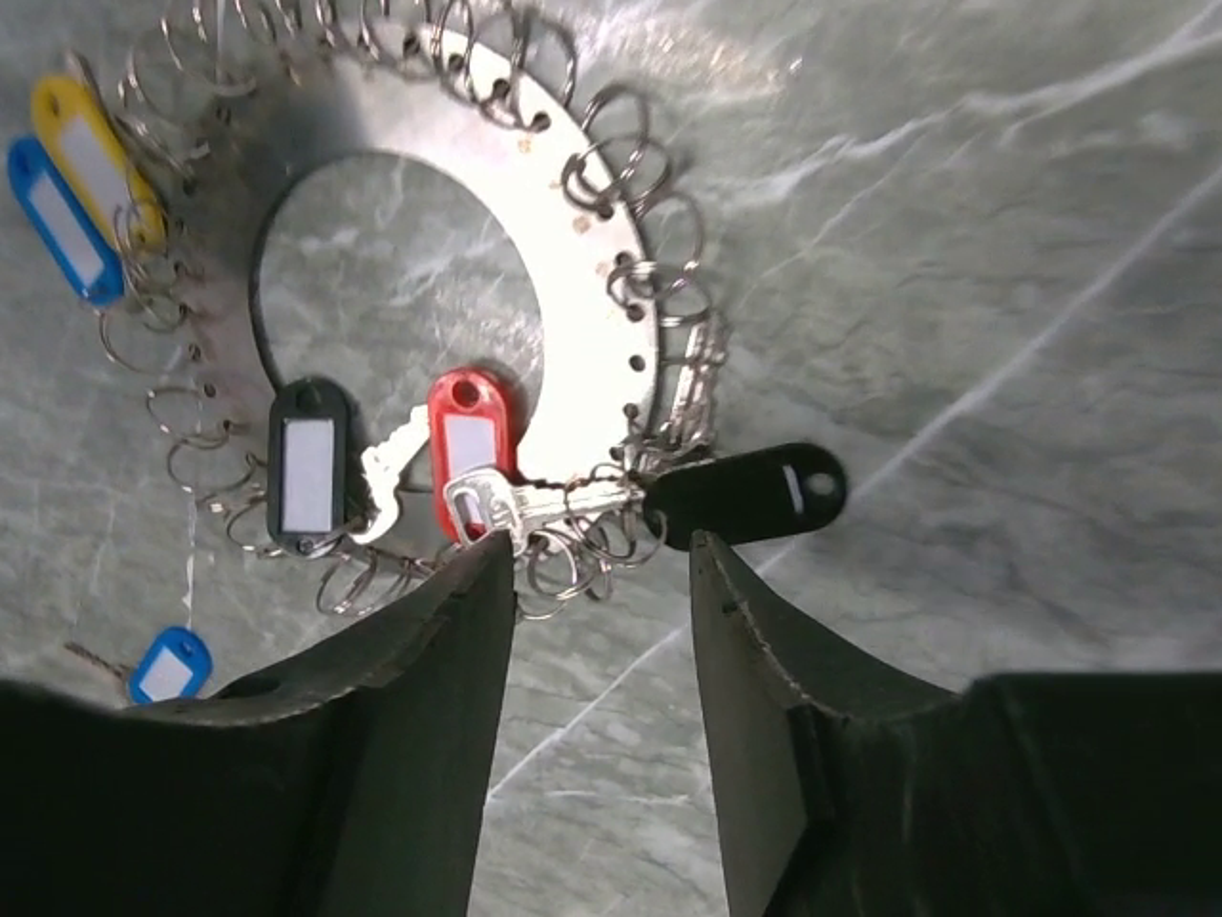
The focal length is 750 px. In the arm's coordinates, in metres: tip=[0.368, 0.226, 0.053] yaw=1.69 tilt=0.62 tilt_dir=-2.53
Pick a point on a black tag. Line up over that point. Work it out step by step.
Black tag: pixel (778, 491)
Where the gripper would land: (652, 485)
Gap right in the image ~ 0.030 m
Gap up in the image ~ 0.001 m
Image right, in the arm's axes = (cos(yaw), sin(yaw)) = (cos(1.69), sin(1.69)) = (-0.119, 0.993)
Image up, in the arm's axes = (-sin(yaw), cos(yaw)) = (-0.993, -0.119)
Move = gap right * image right + gap up * image up = 0.030 * (-0.119, 0.993) + 0.001 * (-0.993, -0.119) = (-0.005, 0.030) m
Target = tip + move = (0.368, 0.226) + (-0.005, 0.030) = (0.363, 0.256) m
Length of the move = sqrt((-0.005)**2 + 0.030**2) = 0.030 m
Lined up before moving (within 0.02 m)? 0.030 >= 0.02, so no
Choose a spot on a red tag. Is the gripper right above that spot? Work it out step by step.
Red tag: pixel (468, 402)
Where the gripper would land: (652, 485)
Gap right in the image ~ -0.047 m
Gap up in the image ~ 0.017 m
Image right, in the arm's axes = (cos(yaw), sin(yaw)) = (cos(1.69), sin(1.69)) = (-0.119, 0.993)
Image up, in the arm's axes = (-sin(yaw), cos(yaw)) = (-0.993, -0.119)
Move = gap right * image right + gap up * image up = -0.047 * (-0.119, 0.993) + 0.017 * (-0.993, -0.119) = (-0.011, -0.049) m
Target = tip + move = (0.368, 0.226) + (-0.011, -0.049) = (0.357, 0.177) m
Length of the move = sqrt((-0.011)**2 + (-0.049)**2) = 0.050 m
Lined up (within 0.02 m)? 0.050 >= 0.02, so no
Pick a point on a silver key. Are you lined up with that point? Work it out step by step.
Silver key: pixel (384, 463)
Where the gripper would land: (652, 485)
Gap right in the image ~ -0.076 m
Gap up in the image ~ -0.003 m
Image right, in the arm's axes = (cos(yaw), sin(yaw)) = (cos(1.69), sin(1.69)) = (-0.119, 0.993)
Image up, in the arm's axes = (-sin(yaw), cos(yaw)) = (-0.993, -0.119)
Move = gap right * image right + gap up * image up = -0.076 * (-0.119, 0.993) + (-0.003) * (-0.993, -0.119) = (0.012, -0.075) m
Target = tip + move = (0.368, 0.226) + (0.012, -0.075) = (0.380, 0.151) m
Length of the move = sqrt(0.012**2 + (-0.075)**2) = 0.076 m
Lined up (within 0.02 m)? 0.076 >= 0.02, so no
